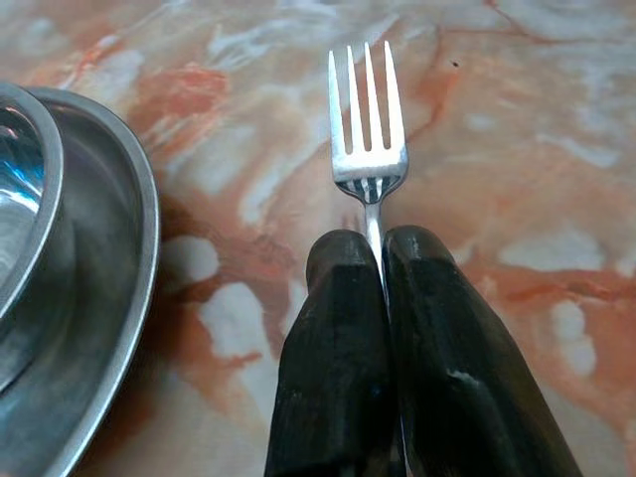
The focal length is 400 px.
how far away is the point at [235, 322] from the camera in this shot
about 5.5 in
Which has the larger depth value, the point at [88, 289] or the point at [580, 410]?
the point at [88, 289]
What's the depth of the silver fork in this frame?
about 4.9 in
